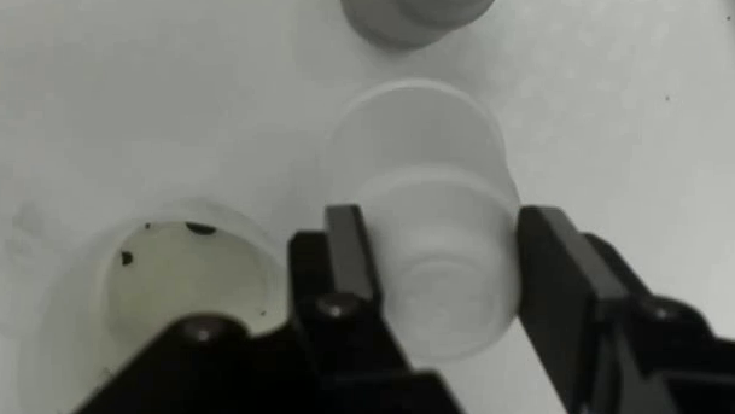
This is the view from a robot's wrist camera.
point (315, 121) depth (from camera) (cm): 31.1
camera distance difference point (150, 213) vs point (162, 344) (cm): 19.1
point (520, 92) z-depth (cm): 31.9
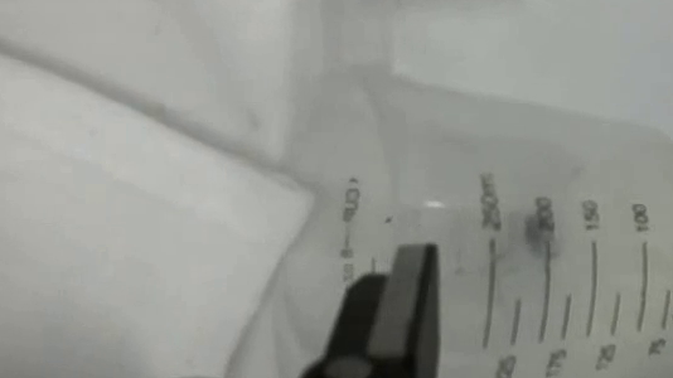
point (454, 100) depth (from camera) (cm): 23.4
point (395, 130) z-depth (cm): 22.0
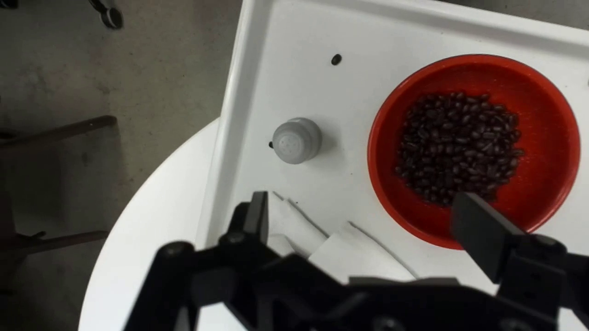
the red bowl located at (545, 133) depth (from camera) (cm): 28.8
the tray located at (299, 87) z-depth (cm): 34.7
